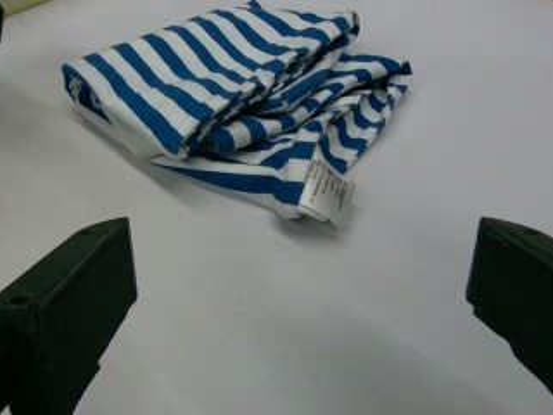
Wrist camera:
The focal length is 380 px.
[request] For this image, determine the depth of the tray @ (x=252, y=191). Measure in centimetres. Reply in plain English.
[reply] I can't tell, because I don't see any tray.
